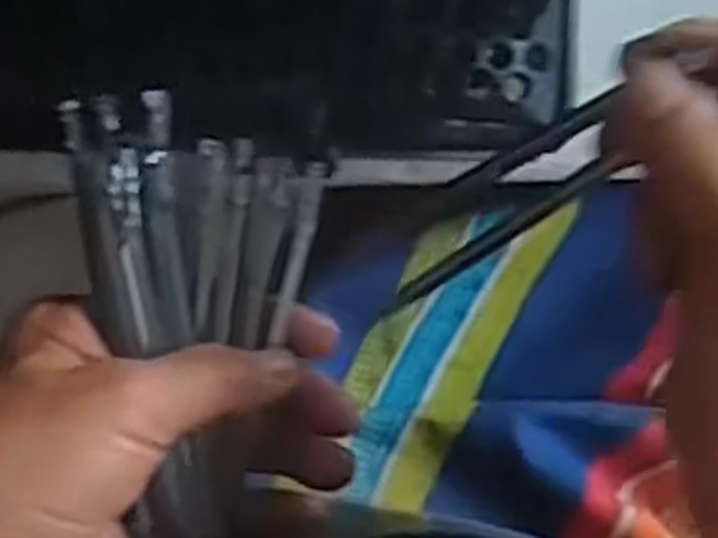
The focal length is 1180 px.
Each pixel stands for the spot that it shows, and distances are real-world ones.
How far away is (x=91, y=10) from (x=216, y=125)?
51 mm

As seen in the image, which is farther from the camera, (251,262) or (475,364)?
(475,364)

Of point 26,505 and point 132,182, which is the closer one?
point 26,505

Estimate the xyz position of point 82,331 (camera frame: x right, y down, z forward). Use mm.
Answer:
(-77, 18, 337)

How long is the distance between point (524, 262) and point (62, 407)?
8.70 inches

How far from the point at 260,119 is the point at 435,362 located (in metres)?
0.155

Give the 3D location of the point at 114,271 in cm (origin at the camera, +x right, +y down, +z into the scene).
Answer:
(-6.8, 0.1, 33.4)

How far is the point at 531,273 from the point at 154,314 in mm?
180

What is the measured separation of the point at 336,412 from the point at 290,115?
0.293 feet

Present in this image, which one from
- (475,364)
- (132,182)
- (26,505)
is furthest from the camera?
(475,364)

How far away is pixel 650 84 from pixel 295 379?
136 mm

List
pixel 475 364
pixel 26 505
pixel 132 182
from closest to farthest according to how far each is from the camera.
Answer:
1. pixel 26 505
2. pixel 132 182
3. pixel 475 364

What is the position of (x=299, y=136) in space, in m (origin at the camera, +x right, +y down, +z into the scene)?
(-0.018, -0.040, 0.360)

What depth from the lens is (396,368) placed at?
1.531 ft

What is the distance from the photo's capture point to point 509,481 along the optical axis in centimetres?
41.3

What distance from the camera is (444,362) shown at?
18.61 inches

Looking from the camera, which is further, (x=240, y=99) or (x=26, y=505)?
(x=240, y=99)

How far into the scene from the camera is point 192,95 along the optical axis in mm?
341

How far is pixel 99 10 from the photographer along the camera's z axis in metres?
0.314

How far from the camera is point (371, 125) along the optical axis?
14.45 inches

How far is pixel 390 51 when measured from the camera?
1.154 feet

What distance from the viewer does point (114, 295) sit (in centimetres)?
33.6

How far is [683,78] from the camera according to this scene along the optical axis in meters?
0.273
